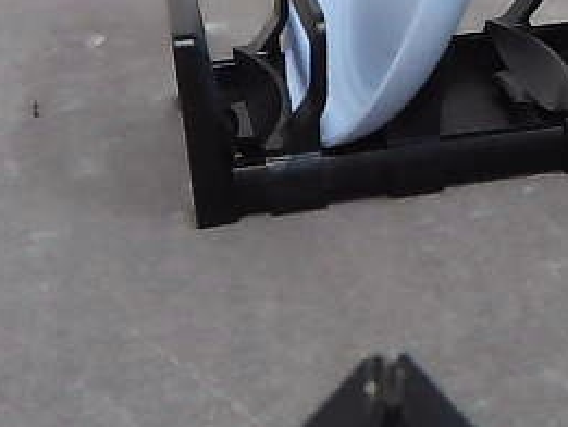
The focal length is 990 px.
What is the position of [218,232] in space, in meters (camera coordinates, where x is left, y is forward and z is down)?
(0.025, 0.382, 0.007)

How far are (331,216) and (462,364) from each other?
0.319 ft

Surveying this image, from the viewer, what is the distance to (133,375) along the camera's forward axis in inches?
12.46

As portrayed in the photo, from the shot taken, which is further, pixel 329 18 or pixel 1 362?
pixel 329 18

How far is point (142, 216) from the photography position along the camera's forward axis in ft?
1.295

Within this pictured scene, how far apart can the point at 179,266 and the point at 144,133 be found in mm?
107

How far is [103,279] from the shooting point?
36.1cm

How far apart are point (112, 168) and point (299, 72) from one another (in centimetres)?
8.9

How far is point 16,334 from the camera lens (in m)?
0.337

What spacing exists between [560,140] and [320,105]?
101 millimetres

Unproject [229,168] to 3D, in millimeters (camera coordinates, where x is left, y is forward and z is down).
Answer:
(21, 381, -17)

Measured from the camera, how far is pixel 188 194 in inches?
15.97

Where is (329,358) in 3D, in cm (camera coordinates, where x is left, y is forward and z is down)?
(-1.5, 31.7, 4.6)

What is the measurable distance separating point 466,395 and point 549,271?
71 mm

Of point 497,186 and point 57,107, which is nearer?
point 497,186

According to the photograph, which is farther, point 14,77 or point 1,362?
point 14,77

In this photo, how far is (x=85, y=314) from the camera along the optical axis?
0.344m

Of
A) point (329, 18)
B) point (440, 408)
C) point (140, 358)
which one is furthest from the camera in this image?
point (329, 18)

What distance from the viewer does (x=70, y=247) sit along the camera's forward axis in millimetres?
380

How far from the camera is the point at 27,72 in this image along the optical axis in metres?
0.514

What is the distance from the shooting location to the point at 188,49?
1.142 ft

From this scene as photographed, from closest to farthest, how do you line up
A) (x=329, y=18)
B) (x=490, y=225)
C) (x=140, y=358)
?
(x=140, y=358), (x=490, y=225), (x=329, y=18)

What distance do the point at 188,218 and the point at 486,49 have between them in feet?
0.590
